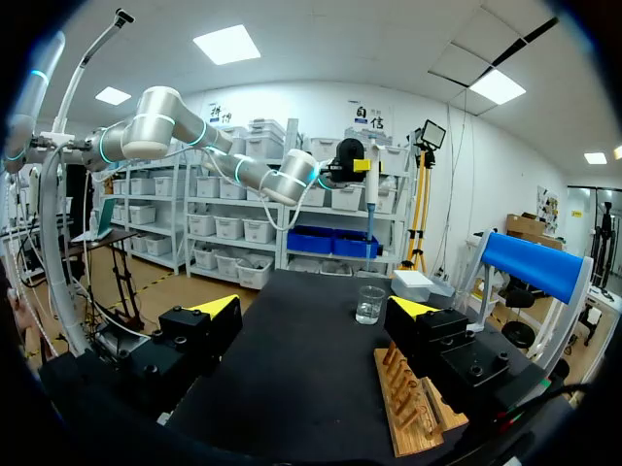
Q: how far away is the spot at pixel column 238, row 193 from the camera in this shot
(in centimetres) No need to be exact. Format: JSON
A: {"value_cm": 198}
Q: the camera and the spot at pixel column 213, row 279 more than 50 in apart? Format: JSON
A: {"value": true}
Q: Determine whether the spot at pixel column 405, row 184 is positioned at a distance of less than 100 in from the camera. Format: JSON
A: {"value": true}
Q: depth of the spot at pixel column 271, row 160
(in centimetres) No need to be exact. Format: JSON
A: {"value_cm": 186}
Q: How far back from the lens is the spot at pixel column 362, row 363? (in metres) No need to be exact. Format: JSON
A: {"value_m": 0.32}
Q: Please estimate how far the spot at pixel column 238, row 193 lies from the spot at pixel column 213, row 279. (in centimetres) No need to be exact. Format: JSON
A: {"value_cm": 107}
